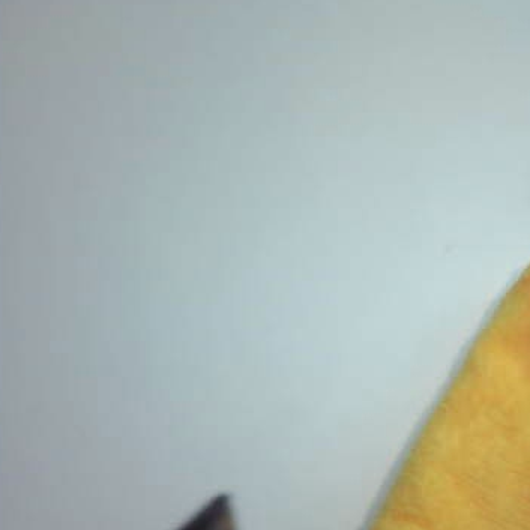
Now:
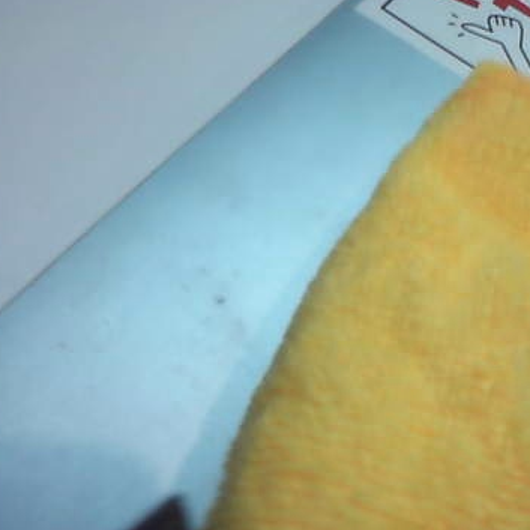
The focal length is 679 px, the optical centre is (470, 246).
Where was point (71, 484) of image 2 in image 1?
out of view
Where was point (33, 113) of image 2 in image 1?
out of view
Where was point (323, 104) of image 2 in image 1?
out of view
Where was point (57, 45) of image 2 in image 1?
out of view
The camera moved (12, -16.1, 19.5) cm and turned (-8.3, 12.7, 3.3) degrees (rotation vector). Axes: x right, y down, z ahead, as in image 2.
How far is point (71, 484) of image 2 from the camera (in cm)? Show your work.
Match in image 1: out of view, so can't triangulate
Estimated depth ≈ 13.0 cm
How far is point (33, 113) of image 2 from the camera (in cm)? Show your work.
Match in image 1: out of view, so can't triangulate
Estimated depth ≈ 18.7 cm
